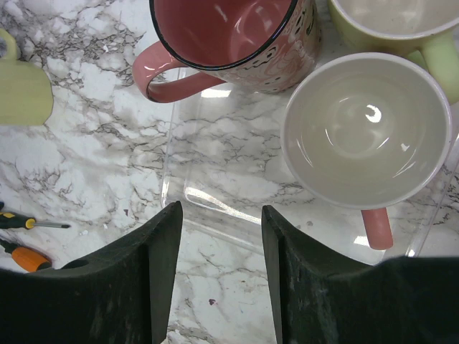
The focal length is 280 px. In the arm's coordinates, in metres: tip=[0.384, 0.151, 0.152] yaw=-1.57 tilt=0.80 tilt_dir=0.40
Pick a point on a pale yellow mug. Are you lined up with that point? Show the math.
Pale yellow mug: pixel (399, 28)
Where the gripper would land if lowered straight down: (278, 174)
Gap right in the picture ~ 0.095 m
Gap up in the picture ~ 0.119 m
Picture right, in the arm's axes = (cos(yaw), sin(yaw)) = (cos(-1.57), sin(-1.57)) = (0.001, -1.000)
Picture up, in the arm's axes = (-sin(yaw), cos(yaw)) = (1.000, 0.001)
Move = gap right * picture right + gap up * picture up = 0.095 * (0.001, -1.000) + 0.119 * (1.000, 0.001) = (0.119, -0.095) m
Target = tip + move = (0.384, 0.151) + (0.119, -0.095) = (0.503, 0.056) m
Length of the move = sqrt(0.119**2 + (-0.095)**2) = 0.152 m
Lined up (within 0.02 m)? 0.152 >= 0.02, so no
